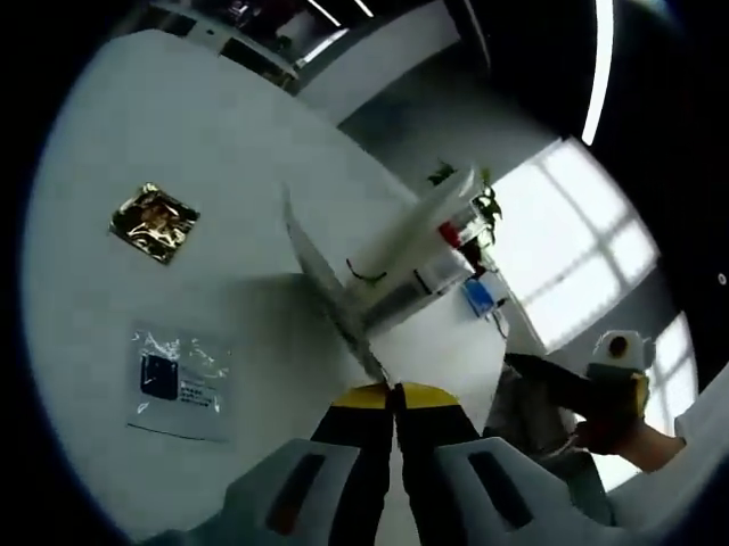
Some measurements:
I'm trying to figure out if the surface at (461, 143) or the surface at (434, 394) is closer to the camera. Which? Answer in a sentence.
Weighing the surface at (461, 143) against the surface at (434, 394) for camera distance, the nearer is the surface at (434, 394).
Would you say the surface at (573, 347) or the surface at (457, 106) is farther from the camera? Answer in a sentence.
Of the two, the surface at (573, 347) and the surface at (457, 106), the farther is the surface at (457, 106).
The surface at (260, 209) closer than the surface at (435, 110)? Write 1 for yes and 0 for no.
1
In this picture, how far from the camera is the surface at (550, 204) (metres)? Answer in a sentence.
The distance between the lens and the surface at (550, 204) is 1.91 meters.
